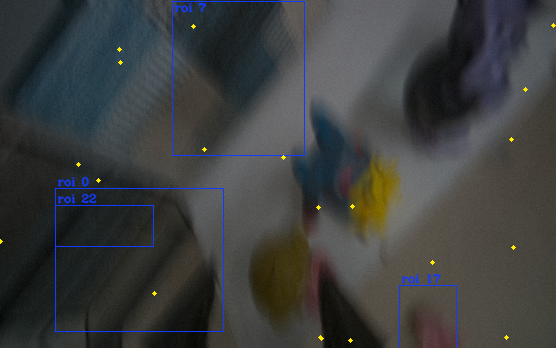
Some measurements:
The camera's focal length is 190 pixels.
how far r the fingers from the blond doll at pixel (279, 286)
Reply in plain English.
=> 8 millimeters from the fingertips.
